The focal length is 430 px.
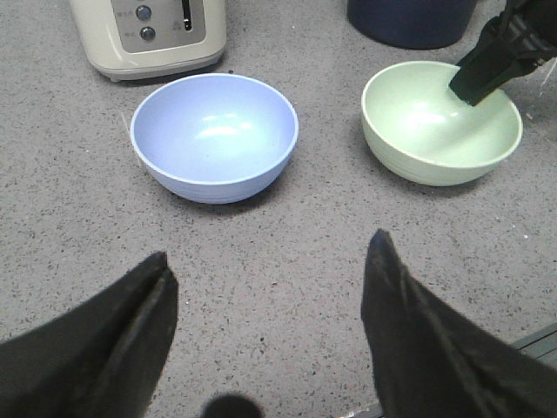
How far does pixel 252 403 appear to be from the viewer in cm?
26.3

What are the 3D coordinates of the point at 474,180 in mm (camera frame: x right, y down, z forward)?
(178, -8, 391)

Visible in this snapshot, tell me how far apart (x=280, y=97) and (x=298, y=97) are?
9.5cm

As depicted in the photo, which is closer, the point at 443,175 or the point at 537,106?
the point at 443,175

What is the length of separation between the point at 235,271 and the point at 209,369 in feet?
0.24

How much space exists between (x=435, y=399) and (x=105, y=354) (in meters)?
0.06

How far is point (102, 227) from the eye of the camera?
34.3 cm

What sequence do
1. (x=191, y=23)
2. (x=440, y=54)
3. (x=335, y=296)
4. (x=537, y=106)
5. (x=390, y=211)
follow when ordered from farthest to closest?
(x=440, y=54)
(x=537, y=106)
(x=191, y=23)
(x=390, y=211)
(x=335, y=296)

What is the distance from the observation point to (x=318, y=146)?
1.360ft

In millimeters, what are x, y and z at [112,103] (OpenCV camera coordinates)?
(-172, -89, 444)

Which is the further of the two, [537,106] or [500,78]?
[537,106]

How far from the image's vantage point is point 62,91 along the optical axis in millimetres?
453

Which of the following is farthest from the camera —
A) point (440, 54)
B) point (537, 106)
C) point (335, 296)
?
point (440, 54)

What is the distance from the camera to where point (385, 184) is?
38.4cm

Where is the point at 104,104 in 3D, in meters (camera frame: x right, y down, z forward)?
(-0.180, -0.088, 0.443)

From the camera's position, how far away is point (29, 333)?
2.85 inches

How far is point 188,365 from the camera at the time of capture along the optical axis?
276mm

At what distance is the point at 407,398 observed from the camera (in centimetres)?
8.8

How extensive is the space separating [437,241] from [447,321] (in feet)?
0.92

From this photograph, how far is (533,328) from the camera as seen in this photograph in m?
0.30

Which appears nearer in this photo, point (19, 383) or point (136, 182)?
point (19, 383)

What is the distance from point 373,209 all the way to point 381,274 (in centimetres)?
26.8

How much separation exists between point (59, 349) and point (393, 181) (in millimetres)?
349
